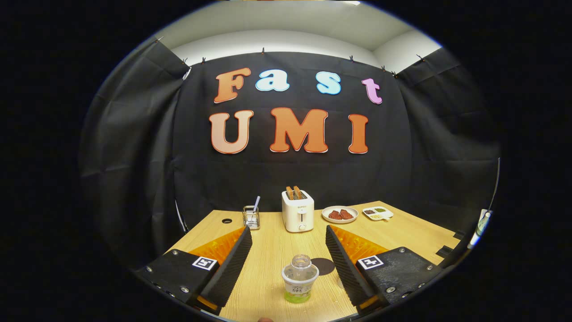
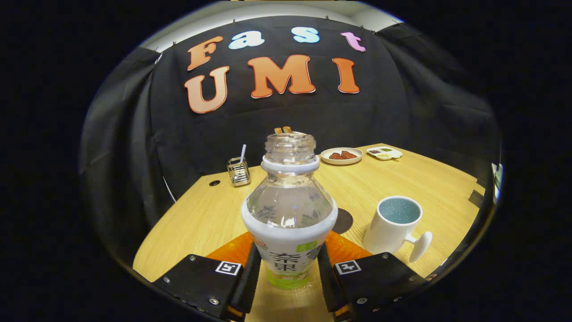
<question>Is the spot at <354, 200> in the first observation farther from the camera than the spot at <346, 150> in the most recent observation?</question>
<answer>Yes.</answer>
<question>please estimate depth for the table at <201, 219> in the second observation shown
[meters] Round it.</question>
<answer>0.33 meters.</answer>
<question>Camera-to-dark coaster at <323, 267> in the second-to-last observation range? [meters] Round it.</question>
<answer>0.33 meters.</answer>
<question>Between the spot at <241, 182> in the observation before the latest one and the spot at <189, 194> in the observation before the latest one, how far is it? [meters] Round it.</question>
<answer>0.37 meters.</answer>
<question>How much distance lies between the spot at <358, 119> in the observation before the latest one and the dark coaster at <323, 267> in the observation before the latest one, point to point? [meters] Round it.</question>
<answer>0.99 meters.</answer>
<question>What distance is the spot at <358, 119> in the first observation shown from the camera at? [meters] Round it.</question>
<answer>0.89 meters.</answer>
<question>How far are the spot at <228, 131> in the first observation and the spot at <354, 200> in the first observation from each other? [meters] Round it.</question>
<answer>0.96 meters.</answer>
